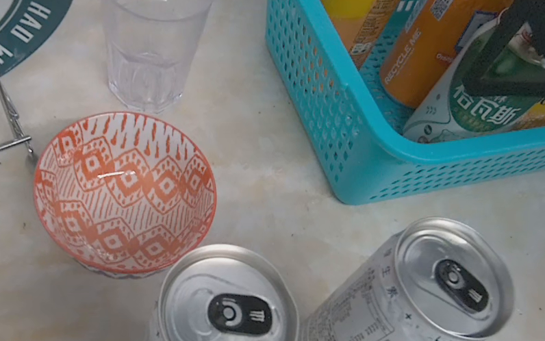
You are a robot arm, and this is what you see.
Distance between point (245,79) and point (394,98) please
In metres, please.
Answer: 0.14
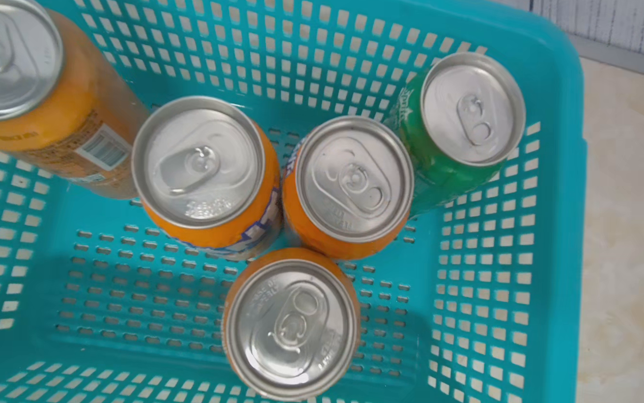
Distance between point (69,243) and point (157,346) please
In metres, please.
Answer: 0.09
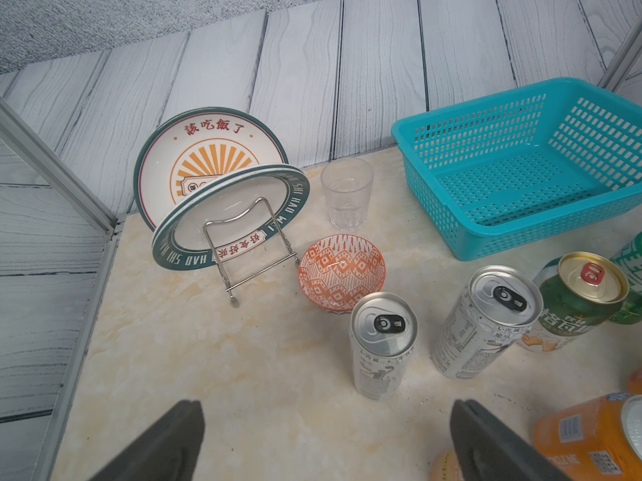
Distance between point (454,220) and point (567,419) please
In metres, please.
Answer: 0.20
